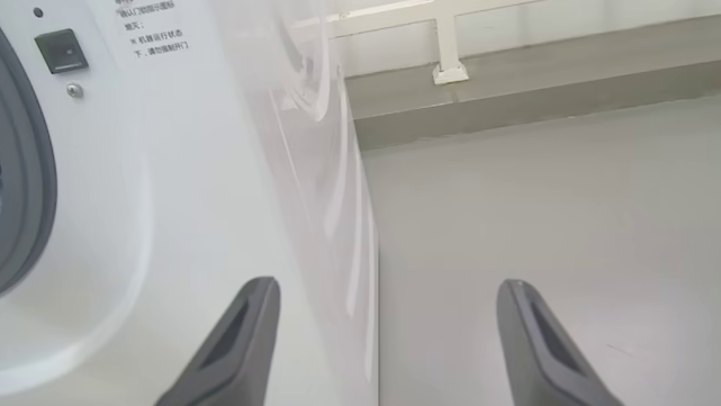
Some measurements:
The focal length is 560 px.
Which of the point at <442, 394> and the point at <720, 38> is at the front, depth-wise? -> the point at <442, 394>
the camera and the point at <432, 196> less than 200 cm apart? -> yep
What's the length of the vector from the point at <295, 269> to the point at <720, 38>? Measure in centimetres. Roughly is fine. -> 122 cm
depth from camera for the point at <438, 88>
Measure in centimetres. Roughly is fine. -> 124 cm
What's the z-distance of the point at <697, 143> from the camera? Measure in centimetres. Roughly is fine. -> 99 cm
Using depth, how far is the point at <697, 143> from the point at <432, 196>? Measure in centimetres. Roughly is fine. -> 49 cm
